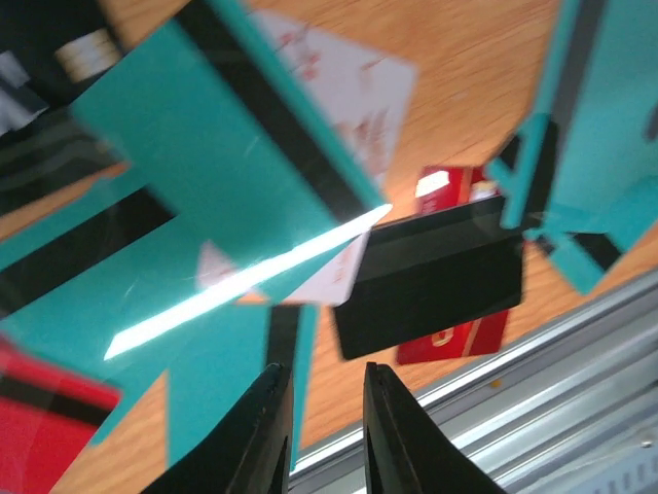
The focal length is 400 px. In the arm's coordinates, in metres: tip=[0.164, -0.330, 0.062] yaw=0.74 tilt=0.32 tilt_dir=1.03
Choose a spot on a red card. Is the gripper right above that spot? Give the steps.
Red card: at (53, 409)
Spot straight below the gripper: (285, 289)
Gap right in the image ≈ -0.080 m
Gap up in the image ≈ -0.034 m
Image right, in the arm's axes = (cos(yaw), sin(yaw)) = (cos(0.74), sin(0.74)) = (0.738, 0.674)
Image up, in the arm's axes = (-sin(yaw), cos(yaw)) = (-0.674, 0.738)
Move = gap right × image right + gap up × image up = -0.080 × (0.738, 0.674) + (-0.034) × (-0.674, 0.738) = (-0.036, -0.079) m
Target = tip + move = (0.164, -0.330) + (-0.036, -0.079) = (0.128, -0.409) m
Length of the move = √((-0.036)² + (-0.079)²) = 0.087 m
Lined up (within 0.02 m)? 0.087 ≥ 0.02, so no
